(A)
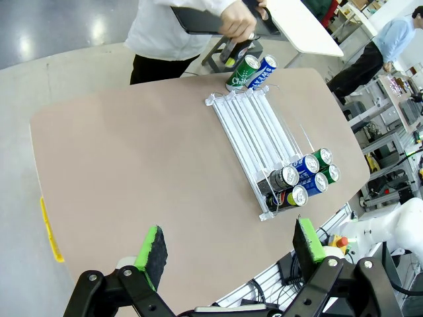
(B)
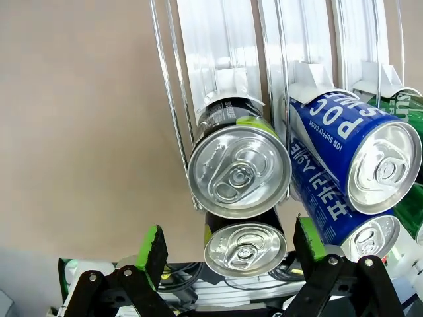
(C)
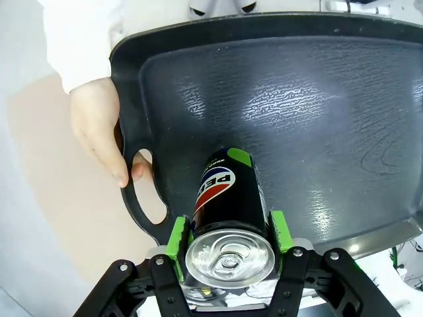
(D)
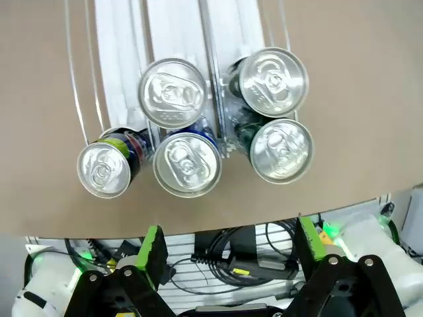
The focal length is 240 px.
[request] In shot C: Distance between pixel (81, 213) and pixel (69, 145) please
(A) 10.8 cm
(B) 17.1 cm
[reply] (B) 17.1 cm
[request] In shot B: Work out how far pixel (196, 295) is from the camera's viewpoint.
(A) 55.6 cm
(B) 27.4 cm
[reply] (A) 55.6 cm
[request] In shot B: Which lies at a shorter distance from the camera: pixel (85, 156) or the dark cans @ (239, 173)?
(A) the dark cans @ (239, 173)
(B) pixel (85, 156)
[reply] (A) the dark cans @ (239, 173)
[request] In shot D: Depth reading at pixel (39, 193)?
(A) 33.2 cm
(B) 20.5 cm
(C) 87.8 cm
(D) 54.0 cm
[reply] (A) 33.2 cm
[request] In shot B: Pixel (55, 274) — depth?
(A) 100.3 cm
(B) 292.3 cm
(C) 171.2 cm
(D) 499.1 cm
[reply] (C) 171.2 cm
